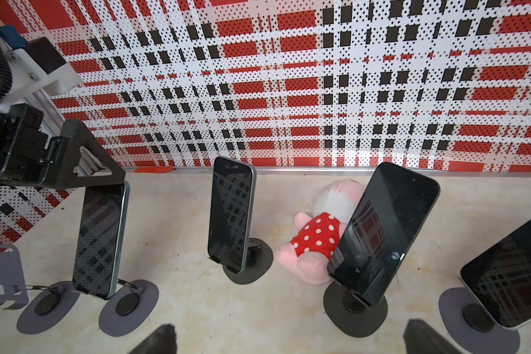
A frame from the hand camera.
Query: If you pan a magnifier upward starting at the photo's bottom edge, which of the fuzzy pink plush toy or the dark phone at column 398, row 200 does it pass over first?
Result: the fuzzy pink plush toy
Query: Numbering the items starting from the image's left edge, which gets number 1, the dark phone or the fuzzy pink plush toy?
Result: the fuzzy pink plush toy
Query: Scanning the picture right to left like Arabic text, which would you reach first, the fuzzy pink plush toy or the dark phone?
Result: the dark phone
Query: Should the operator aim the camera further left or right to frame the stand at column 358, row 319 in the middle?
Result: right
